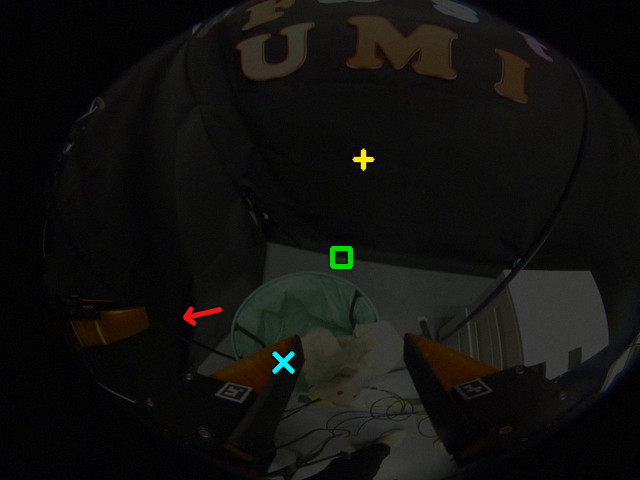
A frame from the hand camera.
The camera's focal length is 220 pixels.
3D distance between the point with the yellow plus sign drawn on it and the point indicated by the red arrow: 106.3 cm
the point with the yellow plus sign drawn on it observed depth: 71.9 cm
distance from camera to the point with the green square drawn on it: 116.0 cm
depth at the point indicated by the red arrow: 75.0 cm
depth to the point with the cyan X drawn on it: 10.5 cm
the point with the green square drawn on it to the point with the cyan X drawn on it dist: 106.5 cm
